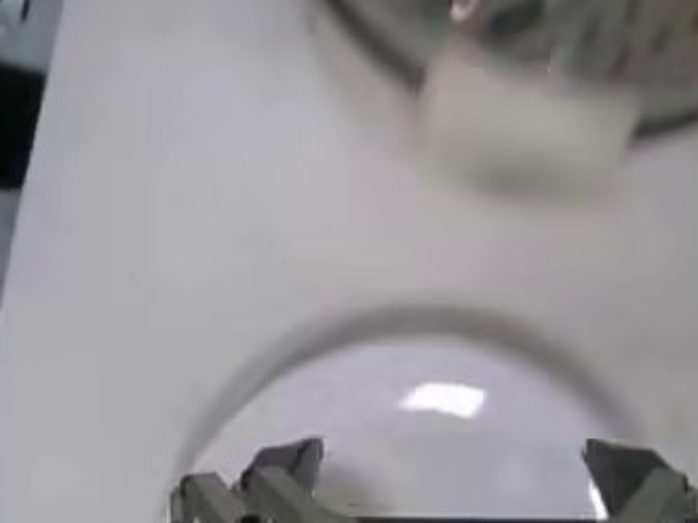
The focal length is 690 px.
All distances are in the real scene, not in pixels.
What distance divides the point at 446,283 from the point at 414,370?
0.06m

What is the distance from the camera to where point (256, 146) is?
456mm

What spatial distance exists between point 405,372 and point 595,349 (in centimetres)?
12.5

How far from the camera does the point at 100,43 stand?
0.47 meters

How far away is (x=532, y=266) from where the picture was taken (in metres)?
0.44

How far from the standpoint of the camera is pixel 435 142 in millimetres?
446

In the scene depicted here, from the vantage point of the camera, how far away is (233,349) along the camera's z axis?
0.44 meters

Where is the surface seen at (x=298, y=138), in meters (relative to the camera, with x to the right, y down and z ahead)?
(-0.031, -0.079, 0.455)

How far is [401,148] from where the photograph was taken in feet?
1.48

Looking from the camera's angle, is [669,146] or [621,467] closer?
[621,467]

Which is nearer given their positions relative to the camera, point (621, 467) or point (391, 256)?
point (621, 467)

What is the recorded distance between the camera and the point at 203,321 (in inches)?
17.41

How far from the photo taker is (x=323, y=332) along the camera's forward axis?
0.44m

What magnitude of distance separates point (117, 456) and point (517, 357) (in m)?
0.25

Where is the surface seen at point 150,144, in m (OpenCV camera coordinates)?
(-0.125, -0.074, 0.460)

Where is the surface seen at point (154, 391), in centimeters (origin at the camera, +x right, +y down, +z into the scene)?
(-11.8, 8.1, 43.8)

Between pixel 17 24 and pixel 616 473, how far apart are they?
3.770 ft

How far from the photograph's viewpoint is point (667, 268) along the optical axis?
434mm

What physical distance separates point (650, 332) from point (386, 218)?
0.612 ft

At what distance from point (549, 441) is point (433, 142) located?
20.3 centimetres

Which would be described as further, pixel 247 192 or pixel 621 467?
pixel 247 192
